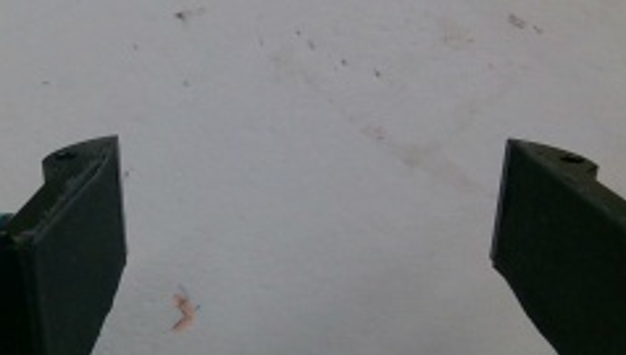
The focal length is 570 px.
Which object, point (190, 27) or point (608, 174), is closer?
point (608, 174)

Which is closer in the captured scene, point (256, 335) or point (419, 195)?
point (256, 335)

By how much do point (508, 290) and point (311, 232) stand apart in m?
0.060

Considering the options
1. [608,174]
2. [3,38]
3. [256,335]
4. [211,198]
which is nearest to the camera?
[256,335]

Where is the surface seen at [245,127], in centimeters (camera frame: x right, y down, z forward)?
(-2.5, -1.8, 20.6)

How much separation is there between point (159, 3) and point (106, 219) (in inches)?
7.04

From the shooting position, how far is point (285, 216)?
0.605 feet

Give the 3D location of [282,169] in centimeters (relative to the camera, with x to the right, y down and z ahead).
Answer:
(-1.1, -0.3, 19.6)

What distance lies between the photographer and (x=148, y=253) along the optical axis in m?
0.171

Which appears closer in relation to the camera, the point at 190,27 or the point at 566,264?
the point at 566,264

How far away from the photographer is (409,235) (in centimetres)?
18.4

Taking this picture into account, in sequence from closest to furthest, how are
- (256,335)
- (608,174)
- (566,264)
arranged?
(566,264) → (256,335) → (608,174)

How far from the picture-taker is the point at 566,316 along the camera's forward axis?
91 millimetres

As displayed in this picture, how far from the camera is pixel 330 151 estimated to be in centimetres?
20.3

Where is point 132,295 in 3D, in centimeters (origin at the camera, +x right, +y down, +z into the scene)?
(-5.2, 3.4, 16.3)

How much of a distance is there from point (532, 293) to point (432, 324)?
71 mm

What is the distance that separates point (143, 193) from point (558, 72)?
6.70 inches

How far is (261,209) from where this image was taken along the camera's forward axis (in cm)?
18.5

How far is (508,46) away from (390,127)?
0.074 m

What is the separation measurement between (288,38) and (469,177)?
0.095 meters

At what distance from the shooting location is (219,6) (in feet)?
0.823

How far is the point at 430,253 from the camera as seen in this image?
0.180m

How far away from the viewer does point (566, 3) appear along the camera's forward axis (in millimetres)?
269
